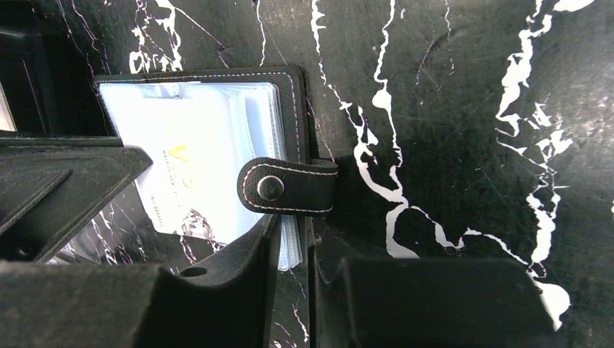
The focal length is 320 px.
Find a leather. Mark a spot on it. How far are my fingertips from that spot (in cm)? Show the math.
Where the fingertips would meet: pixel (290, 214), depth ≈ 14.9 cm
Leather: pixel (310, 180), depth ≈ 12.2 cm
Ahead = object depth - fingertip depth = 12.2 - 14.9 = -2.7 cm
Right of the fingertips ≈ 0.9 cm
Down from the fingertips ≈ -1.6 cm
Distance = √(ahead² + right² + down²) = √((-2.7)² + 0.9² + (-1.6)²) = 3.3 cm
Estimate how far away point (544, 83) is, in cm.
8.6
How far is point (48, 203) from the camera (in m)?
0.154
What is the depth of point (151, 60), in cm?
17.2
